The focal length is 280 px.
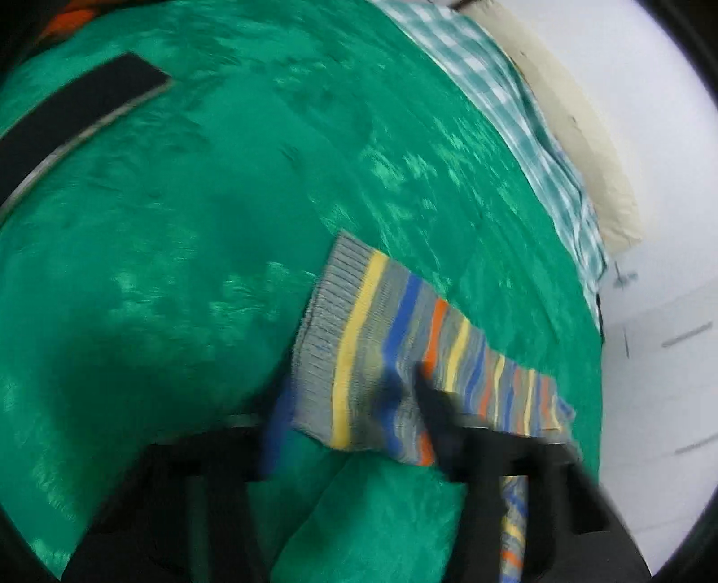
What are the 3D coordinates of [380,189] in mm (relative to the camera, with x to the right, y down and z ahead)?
(16, -70, 170)

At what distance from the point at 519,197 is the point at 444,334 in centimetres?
46.1

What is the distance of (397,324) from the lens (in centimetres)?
13.8

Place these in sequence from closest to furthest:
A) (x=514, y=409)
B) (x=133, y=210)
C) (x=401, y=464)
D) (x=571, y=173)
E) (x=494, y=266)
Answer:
1. (x=133, y=210)
2. (x=401, y=464)
3. (x=514, y=409)
4. (x=494, y=266)
5. (x=571, y=173)

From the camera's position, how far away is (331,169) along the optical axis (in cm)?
15.0

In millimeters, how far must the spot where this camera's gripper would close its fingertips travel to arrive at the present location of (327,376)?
25

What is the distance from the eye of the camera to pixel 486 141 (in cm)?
46.0

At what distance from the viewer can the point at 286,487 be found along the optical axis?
0.084m

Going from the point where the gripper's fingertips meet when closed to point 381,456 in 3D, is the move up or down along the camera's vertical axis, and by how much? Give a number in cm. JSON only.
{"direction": "down", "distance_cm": 4.0}

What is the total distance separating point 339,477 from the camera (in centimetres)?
9.8

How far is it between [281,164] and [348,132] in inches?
2.87

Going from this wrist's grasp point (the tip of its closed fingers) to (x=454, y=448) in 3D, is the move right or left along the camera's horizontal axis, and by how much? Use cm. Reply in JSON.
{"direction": "right", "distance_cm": 2.9}

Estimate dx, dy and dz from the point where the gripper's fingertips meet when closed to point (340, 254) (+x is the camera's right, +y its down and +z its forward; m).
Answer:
(-0.007, -0.055, 0.001)

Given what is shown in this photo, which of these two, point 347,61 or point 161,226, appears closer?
point 161,226

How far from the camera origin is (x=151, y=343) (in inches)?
2.93

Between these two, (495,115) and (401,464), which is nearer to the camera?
(401,464)

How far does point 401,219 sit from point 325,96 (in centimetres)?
11.8

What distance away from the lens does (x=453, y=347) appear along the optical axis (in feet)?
0.528

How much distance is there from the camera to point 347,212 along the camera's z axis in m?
0.146

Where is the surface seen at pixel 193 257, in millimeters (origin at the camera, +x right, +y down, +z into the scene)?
(-62, -15, 92)

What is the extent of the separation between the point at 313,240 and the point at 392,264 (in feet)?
0.150

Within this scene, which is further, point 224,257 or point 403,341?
point 403,341

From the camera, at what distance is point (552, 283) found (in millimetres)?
407

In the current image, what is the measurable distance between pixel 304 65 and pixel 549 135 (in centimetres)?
134.3

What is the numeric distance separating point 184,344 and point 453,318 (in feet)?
0.493

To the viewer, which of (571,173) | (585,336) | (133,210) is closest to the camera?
(133,210)

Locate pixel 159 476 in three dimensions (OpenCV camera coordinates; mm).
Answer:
(-48, 44, 43)
